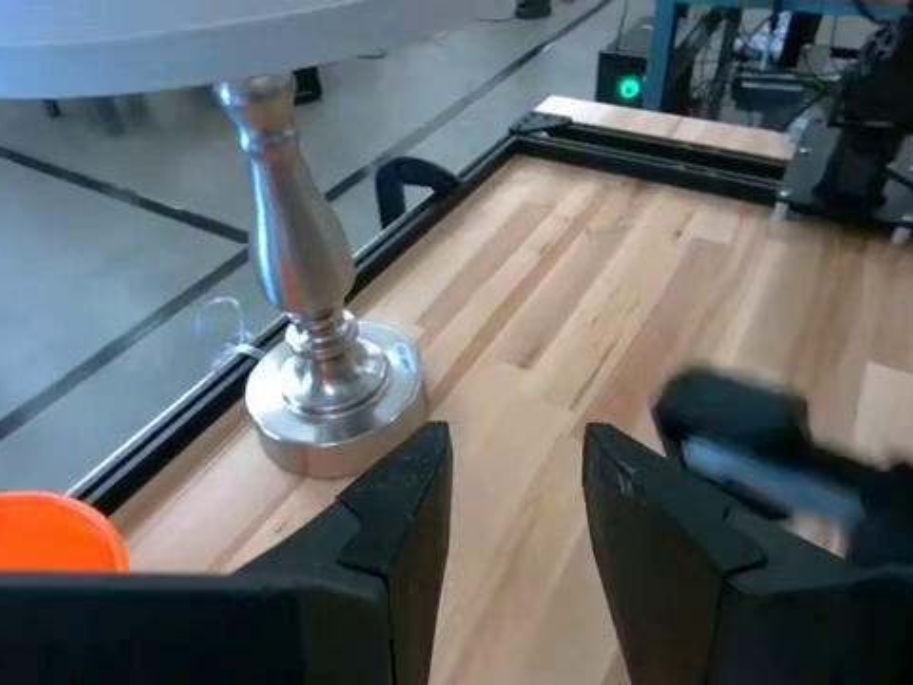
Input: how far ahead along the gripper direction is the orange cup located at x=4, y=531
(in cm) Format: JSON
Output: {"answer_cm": 14.3}
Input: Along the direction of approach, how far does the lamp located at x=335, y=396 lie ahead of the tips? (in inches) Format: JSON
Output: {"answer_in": 11.2}
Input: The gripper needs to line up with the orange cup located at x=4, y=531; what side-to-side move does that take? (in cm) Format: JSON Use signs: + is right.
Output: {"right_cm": -22.9}
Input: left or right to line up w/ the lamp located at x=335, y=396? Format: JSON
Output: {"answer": "left"}
